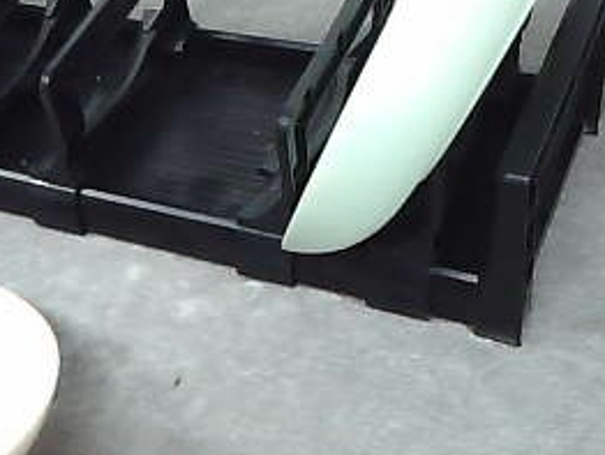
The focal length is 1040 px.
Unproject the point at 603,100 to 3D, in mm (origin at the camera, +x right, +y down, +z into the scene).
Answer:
(117, -49, 428)

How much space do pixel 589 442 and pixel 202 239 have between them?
154mm

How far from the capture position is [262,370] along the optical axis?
14.28 inches

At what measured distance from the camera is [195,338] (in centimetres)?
37.6

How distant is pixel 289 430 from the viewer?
1.134ft

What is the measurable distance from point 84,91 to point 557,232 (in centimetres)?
19.9

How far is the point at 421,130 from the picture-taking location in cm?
27.1

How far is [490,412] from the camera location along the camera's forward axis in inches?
13.47

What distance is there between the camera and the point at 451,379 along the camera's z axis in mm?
352

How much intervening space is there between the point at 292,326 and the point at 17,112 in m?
0.166

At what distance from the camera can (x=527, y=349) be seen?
35.7 cm

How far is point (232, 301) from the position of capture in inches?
15.17

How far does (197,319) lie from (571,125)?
14.9cm

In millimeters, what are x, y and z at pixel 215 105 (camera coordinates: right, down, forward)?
(-37, -53, 452)

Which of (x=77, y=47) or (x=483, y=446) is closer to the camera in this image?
(x=483, y=446)

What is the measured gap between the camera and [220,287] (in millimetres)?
391

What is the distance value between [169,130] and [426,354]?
15.5 centimetres

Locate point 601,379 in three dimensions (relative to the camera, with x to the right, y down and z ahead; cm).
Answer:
(9.5, 4.9, 34.6)

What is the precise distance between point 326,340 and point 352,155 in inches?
4.56
